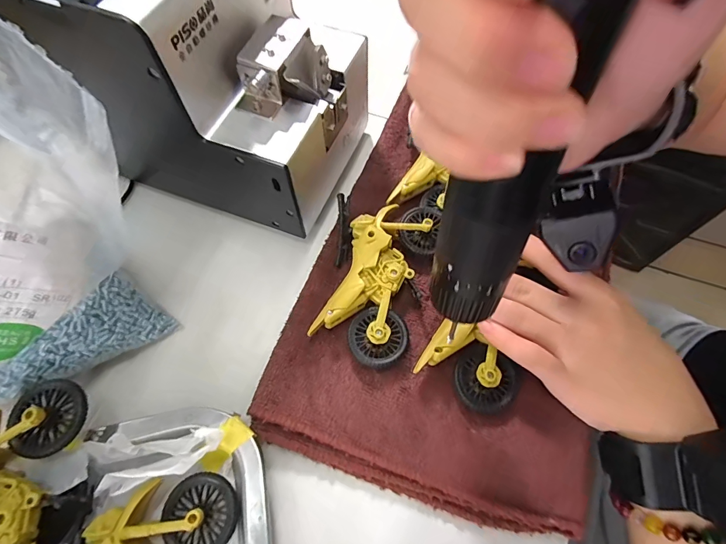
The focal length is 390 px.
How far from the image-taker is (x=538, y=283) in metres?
0.24

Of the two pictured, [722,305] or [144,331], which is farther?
[722,305]

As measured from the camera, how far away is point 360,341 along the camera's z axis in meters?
0.24

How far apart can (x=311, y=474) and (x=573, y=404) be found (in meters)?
0.16

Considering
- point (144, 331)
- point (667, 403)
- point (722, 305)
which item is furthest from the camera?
point (722, 305)

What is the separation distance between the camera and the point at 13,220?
167 millimetres

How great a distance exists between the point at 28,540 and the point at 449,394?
8.53 inches

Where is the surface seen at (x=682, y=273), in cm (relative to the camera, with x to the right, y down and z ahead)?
(90.3, 0.5, 108.0)

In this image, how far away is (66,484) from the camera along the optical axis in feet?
0.66

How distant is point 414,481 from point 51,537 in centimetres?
18.6

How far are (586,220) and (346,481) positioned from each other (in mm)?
184

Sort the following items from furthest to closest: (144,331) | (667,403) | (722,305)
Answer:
(722,305) → (144,331) → (667,403)

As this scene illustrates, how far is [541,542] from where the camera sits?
0.20 m

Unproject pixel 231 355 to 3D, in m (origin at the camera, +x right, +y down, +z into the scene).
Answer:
(-0.084, 0.054, 0.254)

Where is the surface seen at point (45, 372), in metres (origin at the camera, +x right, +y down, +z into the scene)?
(-0.175, 0.056, 0.222)

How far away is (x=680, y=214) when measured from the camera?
880 mm

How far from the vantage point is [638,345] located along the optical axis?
0.22 m

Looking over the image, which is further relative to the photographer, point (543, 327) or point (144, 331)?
point (144, 331)

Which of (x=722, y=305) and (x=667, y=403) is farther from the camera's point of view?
(x=722, y=305)

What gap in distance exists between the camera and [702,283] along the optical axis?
1061 mm

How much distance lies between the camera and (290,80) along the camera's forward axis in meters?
0.23

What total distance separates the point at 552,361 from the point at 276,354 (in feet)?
0.54

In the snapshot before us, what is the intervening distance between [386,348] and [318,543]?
110 mm
